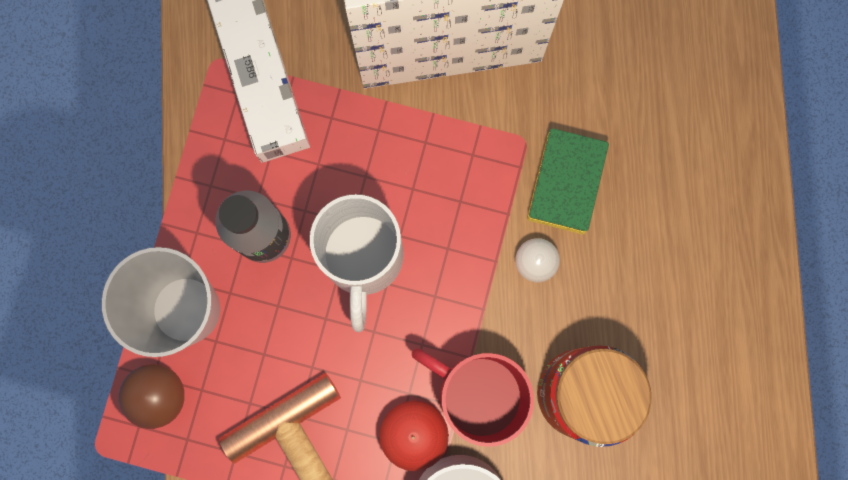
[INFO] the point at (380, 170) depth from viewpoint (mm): 967
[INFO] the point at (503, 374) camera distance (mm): 938
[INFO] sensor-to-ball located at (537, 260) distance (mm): 916
